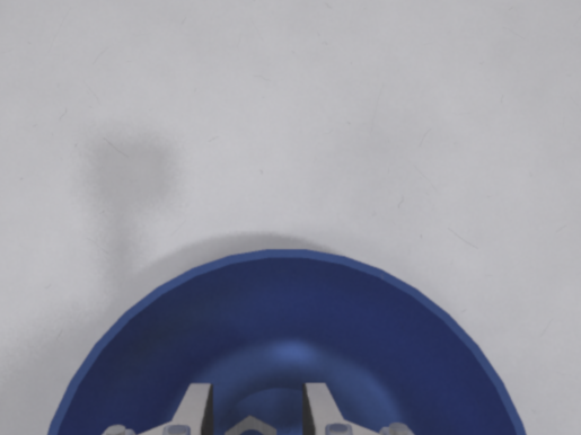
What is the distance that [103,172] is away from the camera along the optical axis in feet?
0.770

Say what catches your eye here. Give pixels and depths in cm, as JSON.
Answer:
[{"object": "bowl", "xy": [283, 345], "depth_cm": 20.5}]

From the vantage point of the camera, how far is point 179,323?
0.183m

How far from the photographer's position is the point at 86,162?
236 millimetres

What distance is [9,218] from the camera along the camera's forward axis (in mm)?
225

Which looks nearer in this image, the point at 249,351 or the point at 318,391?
the point at 318,391

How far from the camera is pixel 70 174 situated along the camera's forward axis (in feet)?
0.766

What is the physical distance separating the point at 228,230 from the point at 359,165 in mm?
70

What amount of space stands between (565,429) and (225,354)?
0.142 meters

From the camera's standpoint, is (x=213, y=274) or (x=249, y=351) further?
(x=249, y=351)

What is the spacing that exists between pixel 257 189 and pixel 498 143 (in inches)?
4.69

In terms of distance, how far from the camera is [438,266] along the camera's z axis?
230 millimetres

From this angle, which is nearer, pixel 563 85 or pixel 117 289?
pixel 117 289

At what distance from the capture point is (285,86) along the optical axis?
256 mm

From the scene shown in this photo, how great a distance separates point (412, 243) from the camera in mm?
233

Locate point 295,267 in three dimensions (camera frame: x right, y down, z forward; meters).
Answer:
(0.001, 0.018, 0.177)

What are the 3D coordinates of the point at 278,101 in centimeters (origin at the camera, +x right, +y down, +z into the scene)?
(-0.6, -5.7, 25.2)
